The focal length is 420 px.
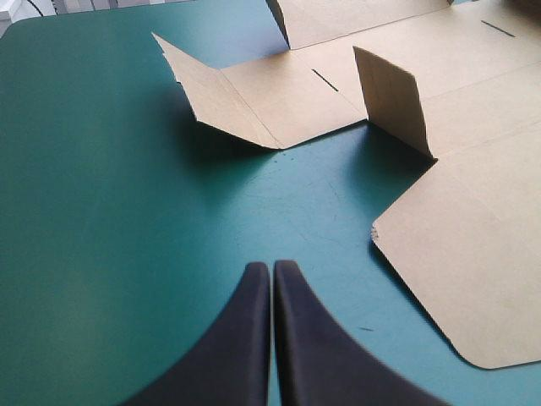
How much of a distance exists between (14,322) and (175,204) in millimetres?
142

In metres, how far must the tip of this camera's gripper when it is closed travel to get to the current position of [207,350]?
0.047

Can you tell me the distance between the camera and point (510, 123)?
42.1 cm

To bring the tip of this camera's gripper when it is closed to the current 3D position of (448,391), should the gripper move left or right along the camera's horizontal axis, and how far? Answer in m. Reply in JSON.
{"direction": "right", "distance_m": 0.102}

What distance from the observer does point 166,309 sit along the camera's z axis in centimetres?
29.0

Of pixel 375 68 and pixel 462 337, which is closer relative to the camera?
pixel 462 337

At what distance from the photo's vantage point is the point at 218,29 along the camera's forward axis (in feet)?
2.043

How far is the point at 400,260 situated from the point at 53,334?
0.245m

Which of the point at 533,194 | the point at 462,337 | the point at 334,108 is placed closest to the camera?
the point at 462,337

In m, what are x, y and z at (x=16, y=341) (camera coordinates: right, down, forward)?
(-0.165, 0.105, 0.279)

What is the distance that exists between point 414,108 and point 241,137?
15.8cm

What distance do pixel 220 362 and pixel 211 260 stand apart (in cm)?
25.2

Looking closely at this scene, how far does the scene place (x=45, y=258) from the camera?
32.8 cm

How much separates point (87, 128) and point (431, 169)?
35.4 centimetres

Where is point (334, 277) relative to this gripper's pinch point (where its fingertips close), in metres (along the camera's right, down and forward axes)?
(0.047, 0.037, 0.181)

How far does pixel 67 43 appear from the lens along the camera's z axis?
614 mm

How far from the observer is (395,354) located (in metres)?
0.259

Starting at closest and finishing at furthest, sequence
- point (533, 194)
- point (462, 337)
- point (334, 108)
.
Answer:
point (462, 337) → point (533, 194) → point (334, 108)

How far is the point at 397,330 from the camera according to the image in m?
0.270

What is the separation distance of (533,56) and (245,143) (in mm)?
377

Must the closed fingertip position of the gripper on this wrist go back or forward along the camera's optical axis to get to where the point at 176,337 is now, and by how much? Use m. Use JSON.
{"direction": "forward", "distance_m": 0.155}

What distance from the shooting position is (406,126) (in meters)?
0.394

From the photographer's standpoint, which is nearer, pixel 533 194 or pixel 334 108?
pixel 533 194

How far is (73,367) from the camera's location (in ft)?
0.866

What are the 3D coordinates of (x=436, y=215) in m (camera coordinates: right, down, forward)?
(0.136, 0.027, 0.338)

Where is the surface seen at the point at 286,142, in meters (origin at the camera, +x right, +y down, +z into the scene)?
(0.020, -0.040, 0.419)
